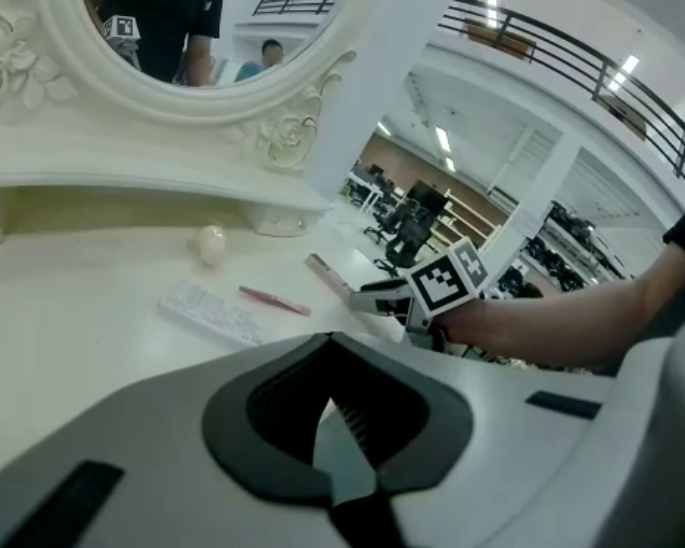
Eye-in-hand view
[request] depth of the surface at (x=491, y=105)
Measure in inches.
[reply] 78.1 in
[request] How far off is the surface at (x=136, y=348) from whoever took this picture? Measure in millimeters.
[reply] 153 mm
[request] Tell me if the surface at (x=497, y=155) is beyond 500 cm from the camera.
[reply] No
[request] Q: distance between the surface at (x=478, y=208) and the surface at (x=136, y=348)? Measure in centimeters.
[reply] 519.4 cm
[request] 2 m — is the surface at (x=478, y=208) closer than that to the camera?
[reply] No
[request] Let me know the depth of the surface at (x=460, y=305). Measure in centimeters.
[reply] 27.2 cm
